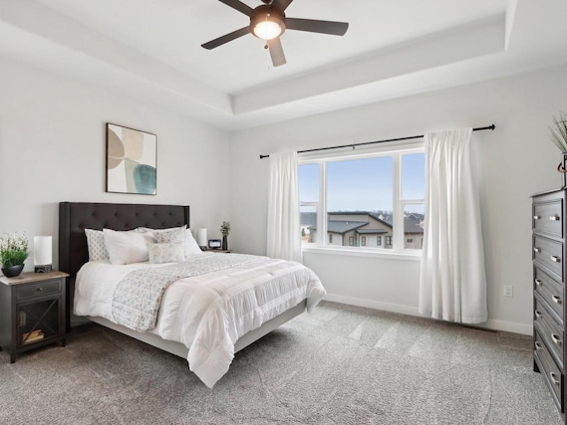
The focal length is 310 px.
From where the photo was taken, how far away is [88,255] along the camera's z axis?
10.8 feet

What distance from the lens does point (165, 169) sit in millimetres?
4277

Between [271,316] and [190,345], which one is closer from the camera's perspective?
[190,345]

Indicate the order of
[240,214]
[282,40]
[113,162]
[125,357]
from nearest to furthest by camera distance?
[125,357] < [282,40] < [113,162] < [240,214]

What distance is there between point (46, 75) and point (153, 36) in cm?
119

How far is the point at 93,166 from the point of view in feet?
11.4

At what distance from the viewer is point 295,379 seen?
2.32 m

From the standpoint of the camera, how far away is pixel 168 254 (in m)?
3.25

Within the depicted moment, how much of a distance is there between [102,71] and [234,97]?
5.82ft

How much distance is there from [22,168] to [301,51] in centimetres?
299

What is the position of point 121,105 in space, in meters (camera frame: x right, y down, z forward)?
(-1.96, -1.30, 3.71)

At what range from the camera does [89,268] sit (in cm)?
304

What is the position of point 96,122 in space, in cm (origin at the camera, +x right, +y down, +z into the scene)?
(-213, -102, 349)

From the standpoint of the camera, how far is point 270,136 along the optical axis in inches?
193

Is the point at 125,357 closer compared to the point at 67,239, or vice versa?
the point at 125,357

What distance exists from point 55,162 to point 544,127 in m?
4.92

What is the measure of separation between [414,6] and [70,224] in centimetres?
378

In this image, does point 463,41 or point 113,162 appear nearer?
point 463,41

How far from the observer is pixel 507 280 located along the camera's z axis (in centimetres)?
329

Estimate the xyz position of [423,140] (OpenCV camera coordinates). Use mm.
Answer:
(1642, -846, 3718)

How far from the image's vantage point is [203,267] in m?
2.89

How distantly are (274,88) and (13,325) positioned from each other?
366 centimetres

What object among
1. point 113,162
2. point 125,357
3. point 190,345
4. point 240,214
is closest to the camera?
point 190,345
